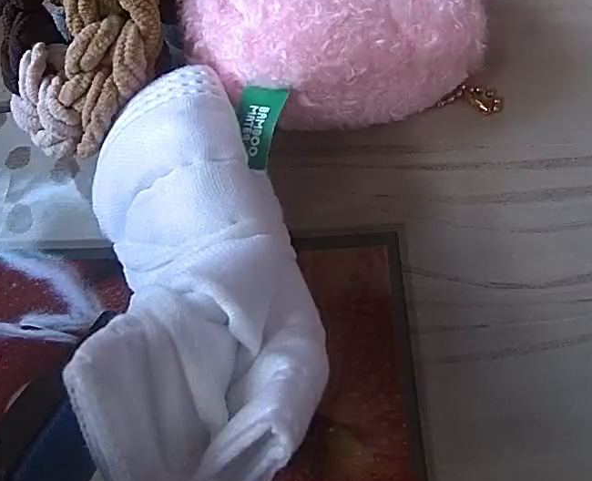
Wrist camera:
1. How far back from the lens is point [349, 478]?
around 10.2 cm
2. How far does the camera sit from point [302, 303]?
around 9.1 cm
3. Please tell me the depth of point [491, 189] as seen from the camera.
around 12.5 cm
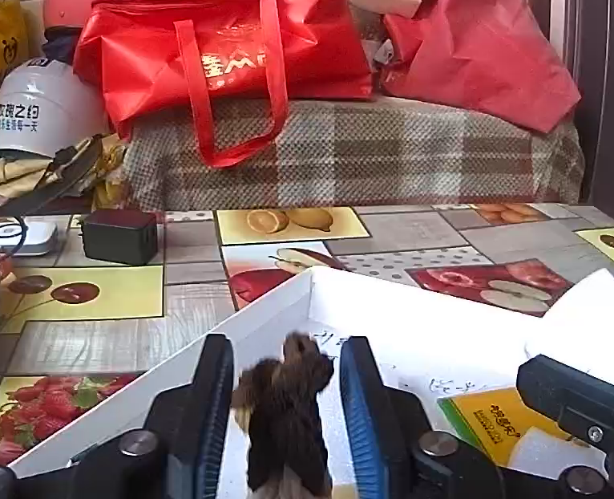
4. How far back from the lens is point [519, 22]?
around 66.5 cm
5. How far does the camera sit from point [599, 199]?
around 77.9 cm
6. Please tell me the depth of point [400, 341] as seen from the camera.
around 31.7 cm
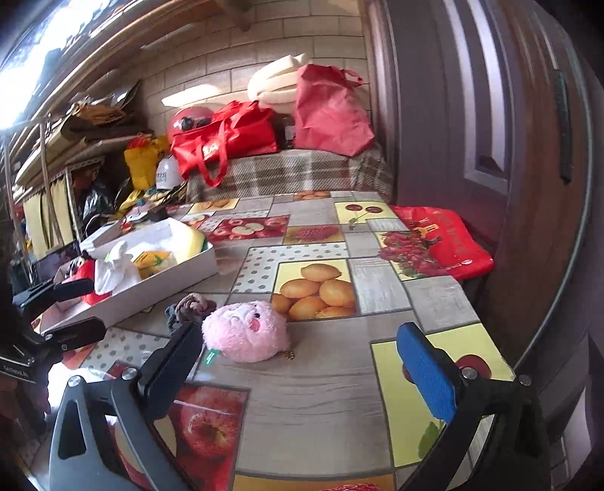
7. How far back from the lens is point [339, 384]?
around 16.3 cm
8. How far does the camera sit from point [100, 301]?
around 20.1 cm
9. Please tell me the depth of point [348, 276] as seen from the camera.
around 29.2 cm
